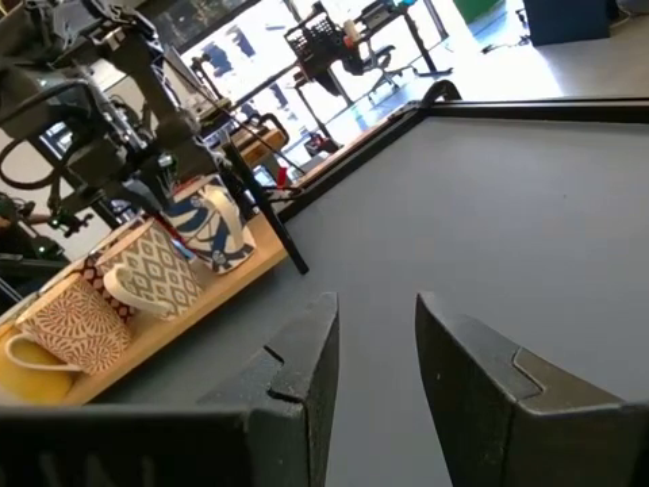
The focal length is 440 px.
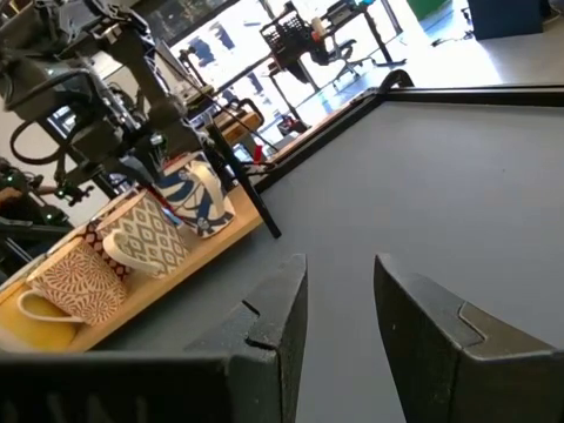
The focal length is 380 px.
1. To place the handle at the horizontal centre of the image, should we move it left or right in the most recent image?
Right.
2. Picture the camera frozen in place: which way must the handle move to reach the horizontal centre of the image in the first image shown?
Right.
